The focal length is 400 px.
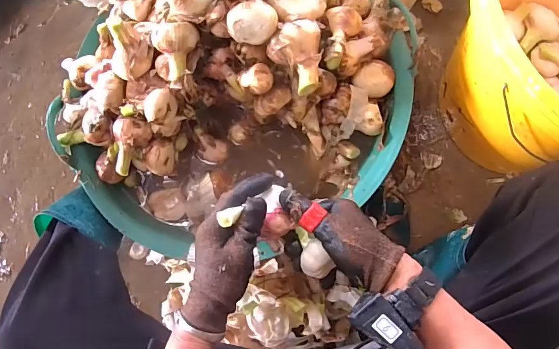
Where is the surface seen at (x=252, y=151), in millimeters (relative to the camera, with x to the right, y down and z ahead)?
(-41, -36, 613)

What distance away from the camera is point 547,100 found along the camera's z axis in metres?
0.342

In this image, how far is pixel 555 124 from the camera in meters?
0.357

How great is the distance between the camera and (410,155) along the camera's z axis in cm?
68.5

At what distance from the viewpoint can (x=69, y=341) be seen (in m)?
0.350

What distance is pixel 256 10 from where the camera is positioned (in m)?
0.446

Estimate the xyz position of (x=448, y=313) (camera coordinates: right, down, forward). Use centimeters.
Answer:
(15.3, 11.9, 31.9)

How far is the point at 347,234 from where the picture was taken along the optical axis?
0.353 m

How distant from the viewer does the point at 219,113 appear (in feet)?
2.144

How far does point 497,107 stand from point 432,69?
267 millimetres

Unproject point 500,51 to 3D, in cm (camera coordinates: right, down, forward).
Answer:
(23.5, -14.4, 37.4)

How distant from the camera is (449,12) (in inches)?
28.39

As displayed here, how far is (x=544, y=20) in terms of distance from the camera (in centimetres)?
49.3
